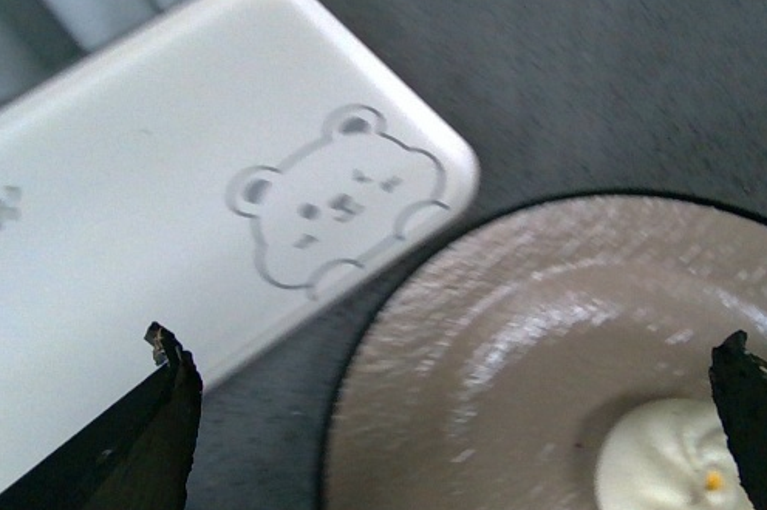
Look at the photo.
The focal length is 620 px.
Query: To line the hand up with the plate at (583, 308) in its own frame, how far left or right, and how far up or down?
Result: 69 mm right / 85 mm down.
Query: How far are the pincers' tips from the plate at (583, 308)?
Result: About 168 mm.
